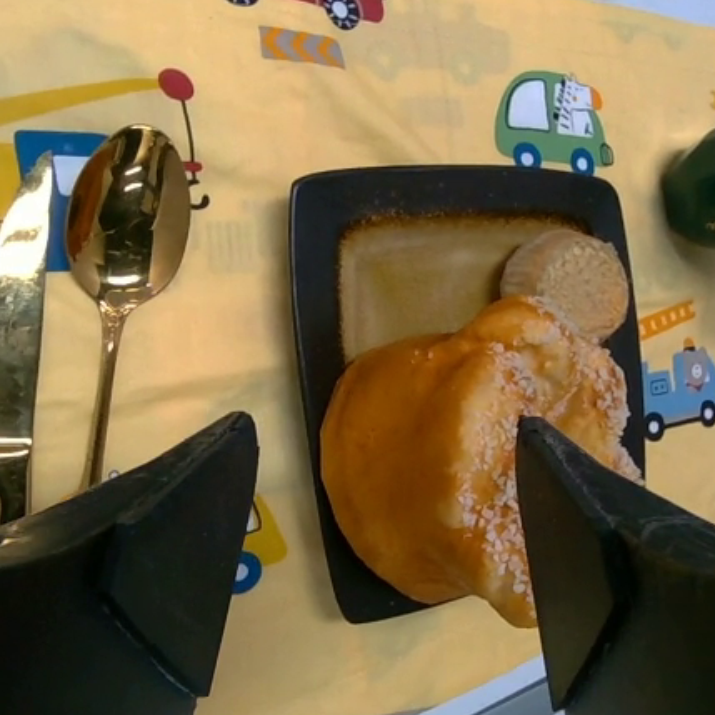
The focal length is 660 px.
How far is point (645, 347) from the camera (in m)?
0.41
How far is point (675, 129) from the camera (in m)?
0.42
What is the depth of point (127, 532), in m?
0.08
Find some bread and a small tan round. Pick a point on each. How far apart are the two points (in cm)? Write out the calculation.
Bread: pixel (417, 437), depth ≈ 22.6 cm
Small tan round: pixel (570, 267), depth ≈ 31.5 cm
Gap in the image plane ≈ 10.3 cm
Depth gap = 31.5 − 22.6 = 8.9 cm
Straight-line distance = √(gap in the image plane² + depth gap²) = √(10.3² + 8.9²) = 13.6 cm
